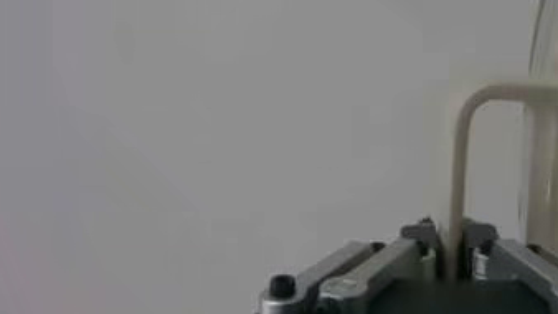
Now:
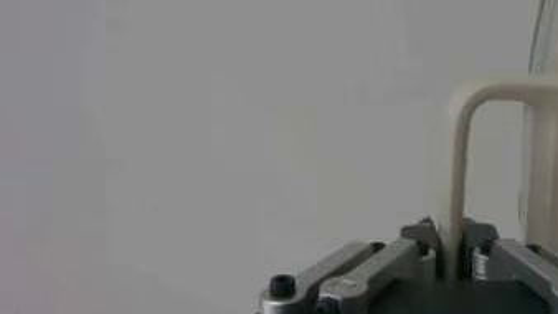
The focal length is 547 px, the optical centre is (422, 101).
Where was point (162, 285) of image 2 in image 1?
[241, 56]
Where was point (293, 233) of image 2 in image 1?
out of view
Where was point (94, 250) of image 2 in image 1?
[180, 30]
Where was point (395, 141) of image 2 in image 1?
out of view
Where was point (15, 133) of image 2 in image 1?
out of view
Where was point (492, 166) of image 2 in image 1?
out of view
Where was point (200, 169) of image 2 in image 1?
out of view
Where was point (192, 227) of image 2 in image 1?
out of view
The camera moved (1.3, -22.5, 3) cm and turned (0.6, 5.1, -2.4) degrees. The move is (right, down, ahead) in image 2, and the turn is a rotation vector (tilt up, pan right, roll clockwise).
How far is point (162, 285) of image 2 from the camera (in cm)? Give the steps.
In image 1: (241, 56)
Lens distortion: small
Corrected for the turn = (241, 56) rotated by (-0.6, -5.1, 2.4) degrees = (187, 51)
Disparity in y = 51 - 285 = -234 px
Pixels from centre = 51 - 101 = -50 px
Depth = (focal length * move down - pixels from centre * move ahead) / disparity = (547 * (-22.5) - (-50) * 3) / (-234) = (-12307.5 - (-150)) / (-234) = -12157.5 / (-234) = 52.0 cm
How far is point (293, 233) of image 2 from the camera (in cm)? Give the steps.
In image 1: out of view, so can't triangulate
Estimated depth: about 50.9 cm
